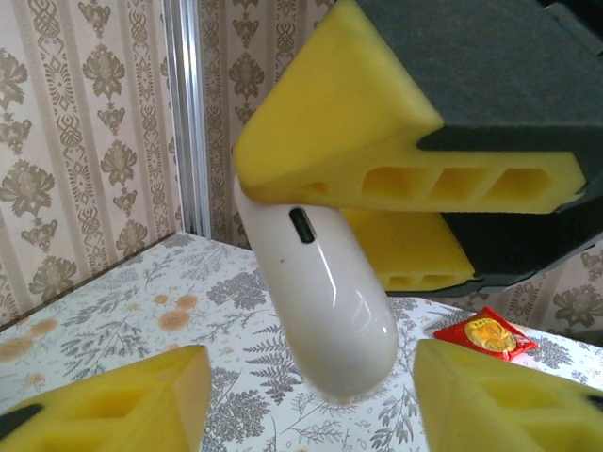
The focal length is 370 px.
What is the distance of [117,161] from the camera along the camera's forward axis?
1.892ft

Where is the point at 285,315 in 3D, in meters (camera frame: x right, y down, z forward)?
(-0.004, 0.017, 0.069)

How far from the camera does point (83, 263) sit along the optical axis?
558 mm

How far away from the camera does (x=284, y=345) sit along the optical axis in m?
0.461

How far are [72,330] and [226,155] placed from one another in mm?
380

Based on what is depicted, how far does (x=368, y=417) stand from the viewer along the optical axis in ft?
1.220

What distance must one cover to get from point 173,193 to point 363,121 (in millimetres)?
705

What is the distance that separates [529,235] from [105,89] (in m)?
0.589

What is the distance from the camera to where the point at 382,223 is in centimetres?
12.0

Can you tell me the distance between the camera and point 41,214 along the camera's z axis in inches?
19.14

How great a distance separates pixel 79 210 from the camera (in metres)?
0.535

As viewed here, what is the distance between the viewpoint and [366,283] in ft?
0.227

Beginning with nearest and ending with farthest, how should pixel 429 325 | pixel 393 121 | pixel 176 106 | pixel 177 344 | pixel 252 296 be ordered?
pixel 393 121
pixel 177 344
pixel 429 325
pixel 252 296
pixel 176 106

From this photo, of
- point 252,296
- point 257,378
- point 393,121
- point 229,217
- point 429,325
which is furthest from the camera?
point 229,217

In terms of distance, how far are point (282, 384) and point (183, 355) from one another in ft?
1.153

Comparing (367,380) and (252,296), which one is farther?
(252,296)

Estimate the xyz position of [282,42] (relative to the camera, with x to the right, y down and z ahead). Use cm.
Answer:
(-3.5, -28.5, 56.7)

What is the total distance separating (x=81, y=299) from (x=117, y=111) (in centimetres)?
28.5

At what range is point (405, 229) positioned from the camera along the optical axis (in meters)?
0.119

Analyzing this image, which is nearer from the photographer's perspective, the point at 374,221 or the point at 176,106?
the point at 374,221

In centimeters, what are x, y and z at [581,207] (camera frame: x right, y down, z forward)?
(7.1, -0.5, 9.3)

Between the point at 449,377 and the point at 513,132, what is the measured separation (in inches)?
1.85

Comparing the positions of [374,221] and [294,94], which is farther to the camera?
[374,221]
